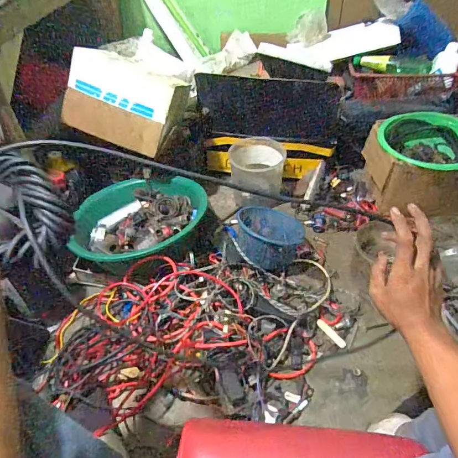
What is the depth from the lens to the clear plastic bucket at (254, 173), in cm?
118.7
